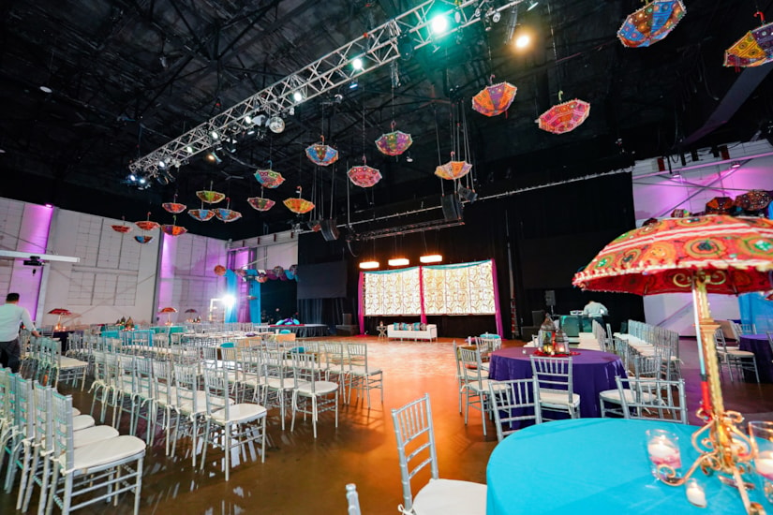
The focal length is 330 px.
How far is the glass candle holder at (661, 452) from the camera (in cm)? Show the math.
Edges: (656, 428), (656, 476)
Real span ≈ 17.5 cm
Apparent span = 476 - 428 = 48 px
Depth = focal length * real span / apparent span = 330 * 17.5 / 48 = 120.3 cm
